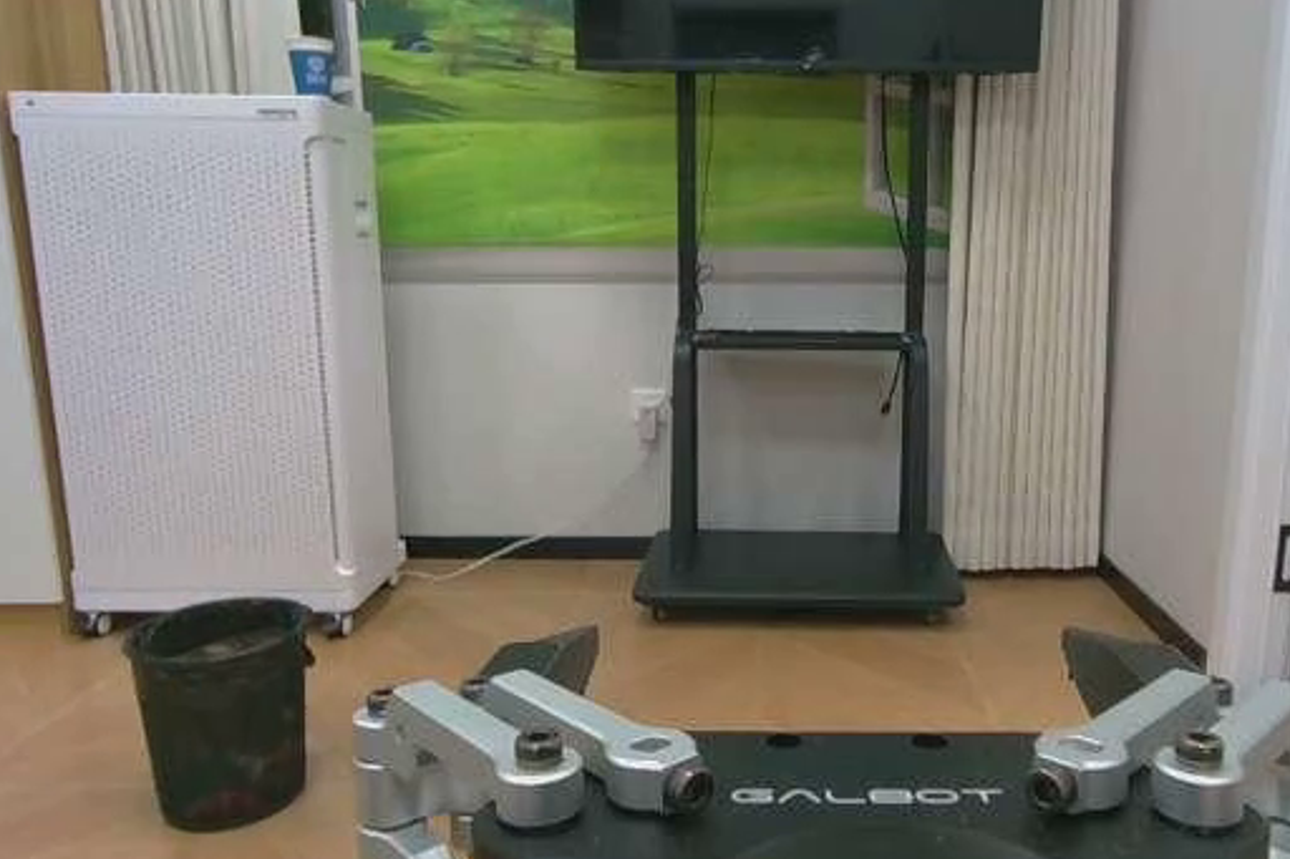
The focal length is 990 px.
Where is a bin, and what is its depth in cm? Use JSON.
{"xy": [222, 709], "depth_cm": 130.3}
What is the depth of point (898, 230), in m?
2.333
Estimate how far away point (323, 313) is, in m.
1.854
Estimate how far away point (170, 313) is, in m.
1.834
